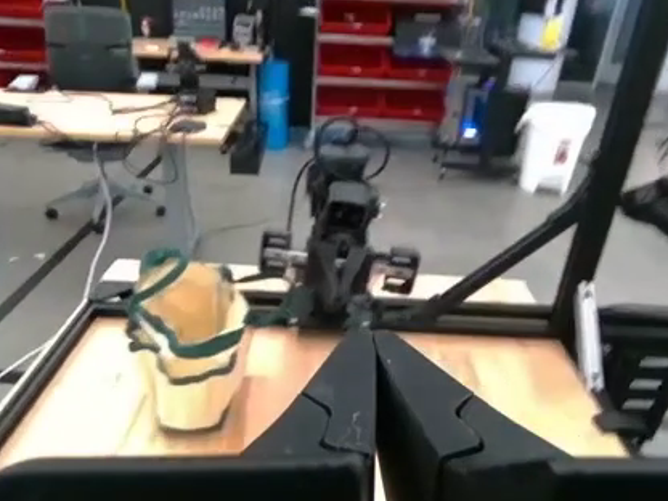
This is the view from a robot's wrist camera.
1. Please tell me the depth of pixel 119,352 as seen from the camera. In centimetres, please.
73
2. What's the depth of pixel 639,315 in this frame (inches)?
34
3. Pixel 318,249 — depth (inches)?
23
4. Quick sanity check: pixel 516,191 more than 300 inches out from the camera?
No
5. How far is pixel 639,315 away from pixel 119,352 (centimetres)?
82
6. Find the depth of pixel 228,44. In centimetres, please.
450
